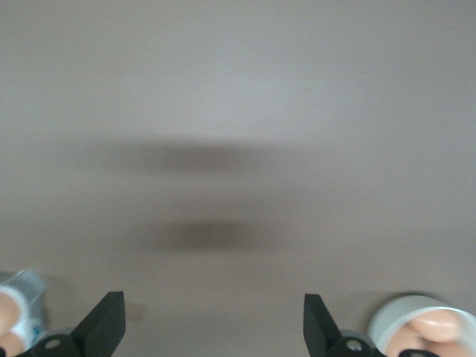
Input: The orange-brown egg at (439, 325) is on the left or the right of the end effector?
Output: right
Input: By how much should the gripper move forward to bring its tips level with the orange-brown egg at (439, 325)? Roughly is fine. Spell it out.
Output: fifteen centimetres
